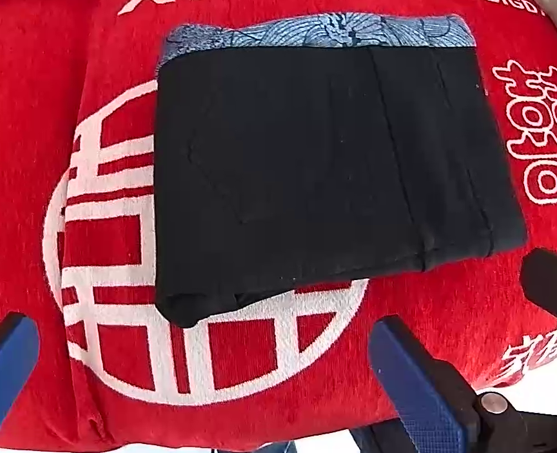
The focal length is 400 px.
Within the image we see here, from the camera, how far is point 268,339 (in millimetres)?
292

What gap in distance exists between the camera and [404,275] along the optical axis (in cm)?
30.5

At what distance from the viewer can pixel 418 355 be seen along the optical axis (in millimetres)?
95

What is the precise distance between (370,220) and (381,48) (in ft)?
0.42

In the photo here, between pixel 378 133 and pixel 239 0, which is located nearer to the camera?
pixel 378 133

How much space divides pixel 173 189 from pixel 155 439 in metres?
0.23

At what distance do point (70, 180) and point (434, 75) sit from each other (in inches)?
12.37

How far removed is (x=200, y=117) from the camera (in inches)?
9.56

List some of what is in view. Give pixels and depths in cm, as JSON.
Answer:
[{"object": "blue patterned lining strip", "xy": [320, 35], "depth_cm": 26.5}]

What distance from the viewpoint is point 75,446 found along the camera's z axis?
293 mm

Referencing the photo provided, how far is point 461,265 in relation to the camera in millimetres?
315

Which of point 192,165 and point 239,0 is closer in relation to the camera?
point 192,165

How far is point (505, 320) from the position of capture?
1.063ft

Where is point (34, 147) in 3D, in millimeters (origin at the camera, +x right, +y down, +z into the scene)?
(-224, -72, 313)

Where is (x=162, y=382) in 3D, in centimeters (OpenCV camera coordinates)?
(-8.7, 12.5, 28.8)

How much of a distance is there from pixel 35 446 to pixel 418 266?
362mm

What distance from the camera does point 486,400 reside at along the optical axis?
78 mm
